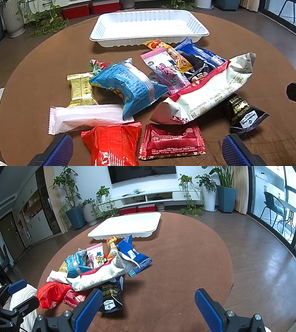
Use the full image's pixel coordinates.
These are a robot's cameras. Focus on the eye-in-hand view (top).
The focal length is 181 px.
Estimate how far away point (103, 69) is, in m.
0.280
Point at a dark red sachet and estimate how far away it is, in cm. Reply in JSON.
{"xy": [172, 140], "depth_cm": 21.7}
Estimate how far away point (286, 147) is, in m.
0.196
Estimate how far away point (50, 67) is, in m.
0.376
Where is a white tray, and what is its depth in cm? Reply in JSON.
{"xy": [150, 26], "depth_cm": 52.8}
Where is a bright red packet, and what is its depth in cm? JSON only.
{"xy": [114, 157], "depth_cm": 15.1}
